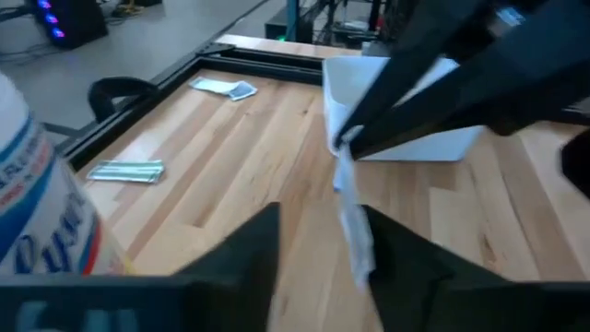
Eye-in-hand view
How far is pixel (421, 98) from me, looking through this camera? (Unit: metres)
0.097

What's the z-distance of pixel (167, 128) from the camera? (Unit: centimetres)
43.9

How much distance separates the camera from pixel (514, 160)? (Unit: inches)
15.3

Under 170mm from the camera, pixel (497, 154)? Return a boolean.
False

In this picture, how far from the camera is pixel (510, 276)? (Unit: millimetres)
268

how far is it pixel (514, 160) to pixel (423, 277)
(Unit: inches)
16.5

